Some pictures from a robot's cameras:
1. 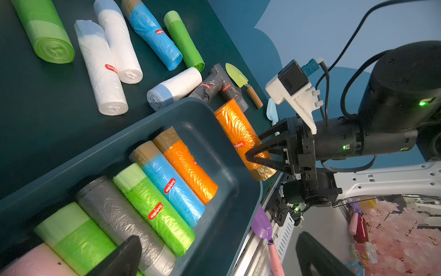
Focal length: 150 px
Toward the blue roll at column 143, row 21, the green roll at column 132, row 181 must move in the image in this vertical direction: up.
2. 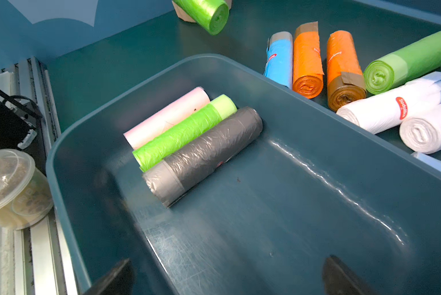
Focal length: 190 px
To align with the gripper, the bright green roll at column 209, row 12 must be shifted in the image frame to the right.
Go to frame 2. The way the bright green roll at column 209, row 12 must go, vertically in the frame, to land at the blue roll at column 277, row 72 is down.
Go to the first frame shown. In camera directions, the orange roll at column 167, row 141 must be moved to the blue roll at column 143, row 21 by 67 millimetres left, 234 millimetres up and 50 millimetres forward.
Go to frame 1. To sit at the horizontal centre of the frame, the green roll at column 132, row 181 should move right.
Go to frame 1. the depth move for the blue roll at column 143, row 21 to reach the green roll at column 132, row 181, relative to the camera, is closer
